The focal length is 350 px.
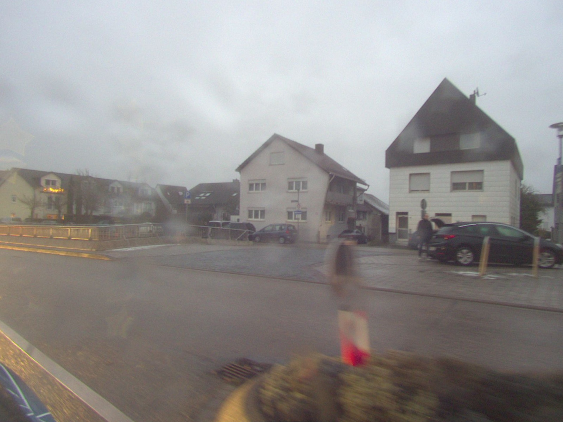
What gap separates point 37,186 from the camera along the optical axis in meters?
57.4

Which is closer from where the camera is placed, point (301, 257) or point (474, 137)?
point (301, 257)

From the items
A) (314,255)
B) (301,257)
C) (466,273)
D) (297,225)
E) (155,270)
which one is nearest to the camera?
(466,273)

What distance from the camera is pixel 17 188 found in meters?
58.6

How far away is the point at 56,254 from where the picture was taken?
15.6 meters

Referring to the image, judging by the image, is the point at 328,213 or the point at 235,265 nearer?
the point at 235,265

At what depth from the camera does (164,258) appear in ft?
41.6

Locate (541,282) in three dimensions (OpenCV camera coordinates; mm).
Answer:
(5736, 1546, 7564)

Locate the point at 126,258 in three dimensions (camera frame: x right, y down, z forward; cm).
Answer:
(-567, 170, 1309)

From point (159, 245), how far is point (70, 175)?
4763cm

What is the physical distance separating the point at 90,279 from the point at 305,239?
79.8 ft

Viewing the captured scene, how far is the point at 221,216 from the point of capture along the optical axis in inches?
2055

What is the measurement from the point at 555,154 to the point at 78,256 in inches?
755

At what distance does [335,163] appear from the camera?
40567 mm

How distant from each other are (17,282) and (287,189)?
26.3m

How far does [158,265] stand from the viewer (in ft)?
36.0

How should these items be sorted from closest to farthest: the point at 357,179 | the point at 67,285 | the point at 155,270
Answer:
1. the point at 67,285
2. the point at 155,270
3. the point at 357,179

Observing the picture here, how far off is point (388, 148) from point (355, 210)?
40.2 feet

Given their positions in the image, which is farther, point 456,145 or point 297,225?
point 297,225

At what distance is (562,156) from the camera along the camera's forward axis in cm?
1312

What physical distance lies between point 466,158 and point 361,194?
20065 millimetres

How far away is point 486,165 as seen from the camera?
2454cm

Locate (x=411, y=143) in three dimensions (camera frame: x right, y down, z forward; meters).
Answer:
(10.51, -5.27, 27.88)
